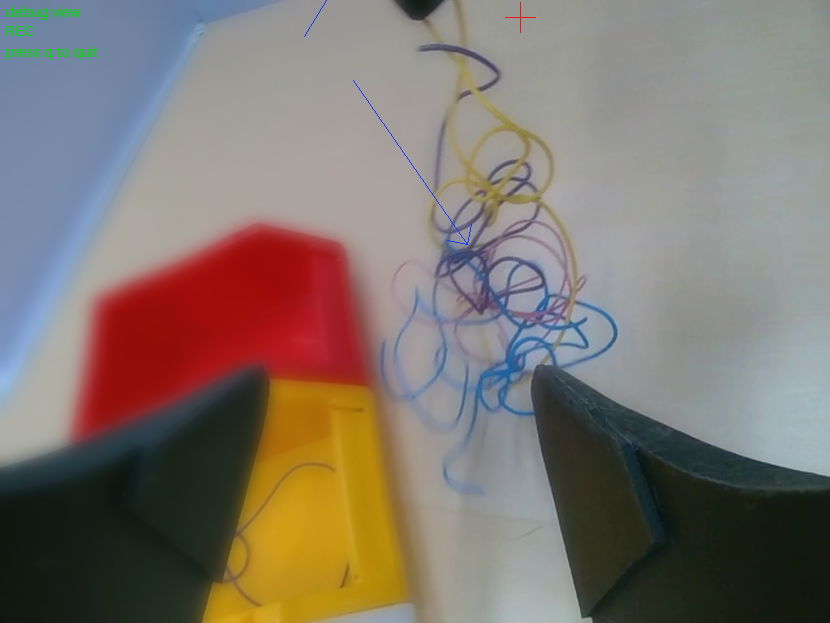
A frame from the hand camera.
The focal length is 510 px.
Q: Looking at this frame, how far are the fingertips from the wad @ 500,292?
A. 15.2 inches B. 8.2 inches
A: B
